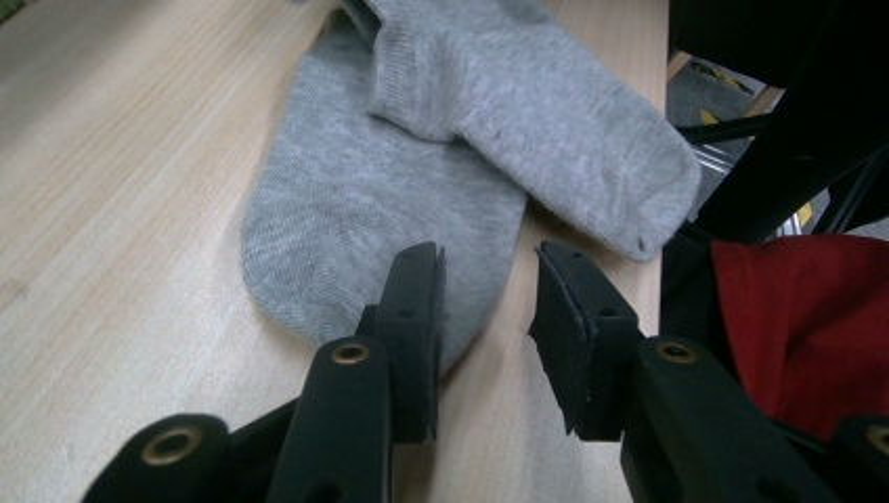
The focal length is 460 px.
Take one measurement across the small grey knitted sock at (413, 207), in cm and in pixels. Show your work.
Physical size ≈ 6.8 cm
Opposite edges: (271, 156), (513, 244)
Size in the image = √((513 - 271)² + (244 - 156)²) = 258 px
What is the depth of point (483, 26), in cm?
16.1
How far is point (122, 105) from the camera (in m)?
0.120
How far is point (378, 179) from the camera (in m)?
0.114
